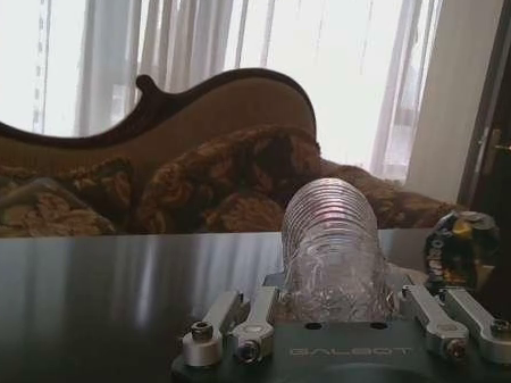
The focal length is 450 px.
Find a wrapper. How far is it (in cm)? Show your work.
Position in the image: (461, 247)
Edges: (423, 252), (496, 250)
Size in the image = √((496 − 423)² + (252 − 250)²) = 73 px
True size ≈ 8.9 cm
Depth = focal length × true size ÷ size in the image = 450 × 8.9 ÷ 73 = 54.9 cm
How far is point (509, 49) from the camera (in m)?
2.12
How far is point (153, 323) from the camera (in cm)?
37.5
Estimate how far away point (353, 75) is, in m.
2.89
